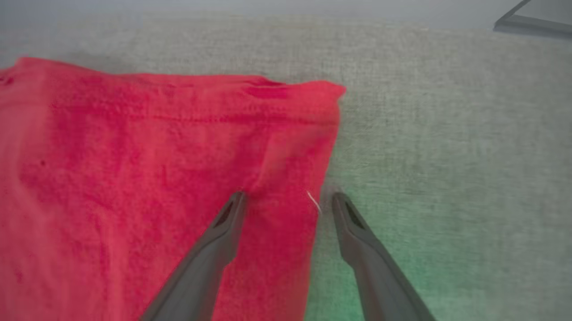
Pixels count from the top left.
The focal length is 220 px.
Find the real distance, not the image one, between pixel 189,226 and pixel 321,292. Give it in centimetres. Around 6.5 centimetres.
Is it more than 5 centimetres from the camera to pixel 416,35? yes
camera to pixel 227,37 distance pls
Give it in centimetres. 11.8 centimetres from the camera.
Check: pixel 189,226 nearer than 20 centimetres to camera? yes
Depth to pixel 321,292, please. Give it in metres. I'd estimate 0.094 metres.
